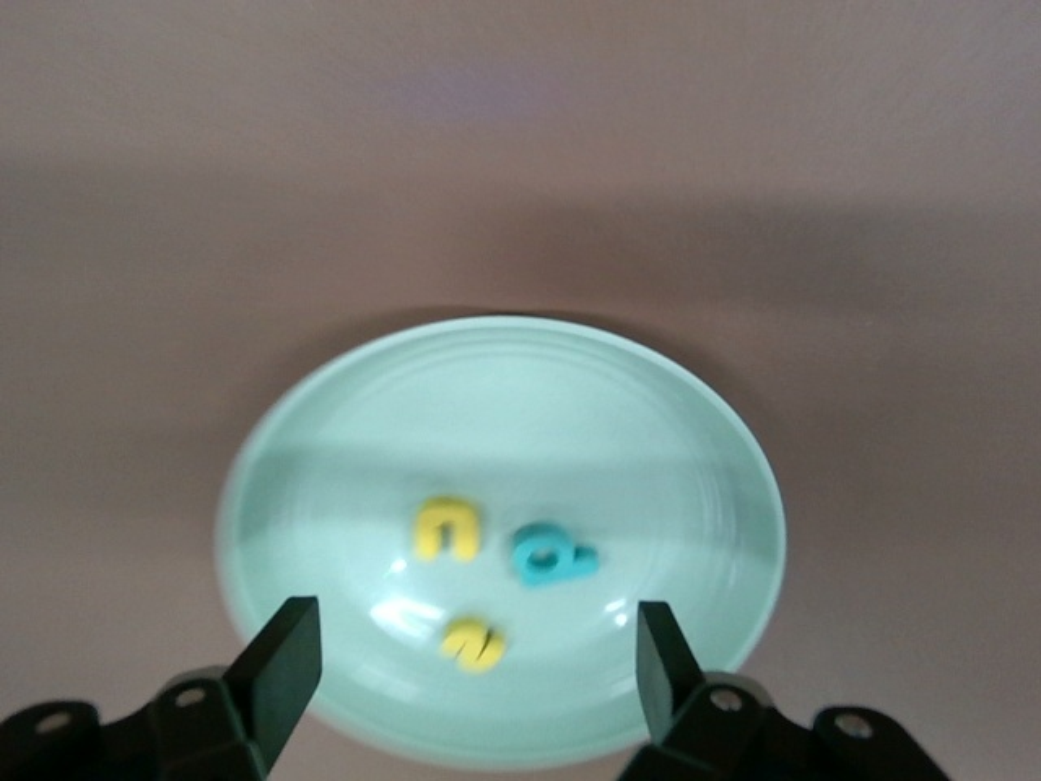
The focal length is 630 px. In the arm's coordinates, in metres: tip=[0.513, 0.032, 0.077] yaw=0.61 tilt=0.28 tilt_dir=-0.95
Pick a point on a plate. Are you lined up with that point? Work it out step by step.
Plate: pixel (479, 487)
Going straight down, the gripper lands at: (492, 476)
Error right in the image ≈ -0.004 m
Error up in the image ≈ -0.004 m
Image right, in the arm's axes = (cos(yaw), sin(yaw)) = (cos(0.61), sin(0.61)) = (0.820, 0.573)
Image up, in the arm's axes = (-sin(yaw), cos(yaw)) = (-0.573, 0.820)
Move = error right · image right + error up · image up = -0.004 · (0.820, 0.573) + (-0.004) · (-0.573, 0.820) = (-0.001, -0.006) m
New position = tip + move = (0.513, 0.032) + (-0.001, -0.006) = (0.512, 0.026) m
Length of the move = √((-0.001)² + (-0.006)²) = 0.006 m
Lined up (within 0.02 m)? 0.006 < 0.02, so yes
